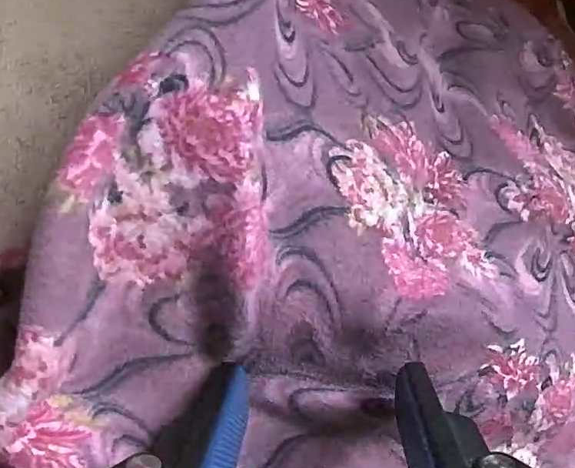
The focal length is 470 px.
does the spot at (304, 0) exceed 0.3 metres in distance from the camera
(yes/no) No.
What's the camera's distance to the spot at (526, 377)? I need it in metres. Relative to the camera, the spot at (526, 377) sits at a depth of 0.13 metres.
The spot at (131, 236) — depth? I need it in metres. From the viewpoint of this photo, the spot at (131, 236) is 0.09 metres away.
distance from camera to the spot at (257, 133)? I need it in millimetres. The spot at (257, 133) sits 110 millimetres from the camera.
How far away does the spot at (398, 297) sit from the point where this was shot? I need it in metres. In camera coordinates, the spot at (398, 297) has a depth of 0.12 metres.
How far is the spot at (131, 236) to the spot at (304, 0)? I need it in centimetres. As the crow flies, the spot at (131, 236) to the spot at (304, 0) is 9 centimetres.
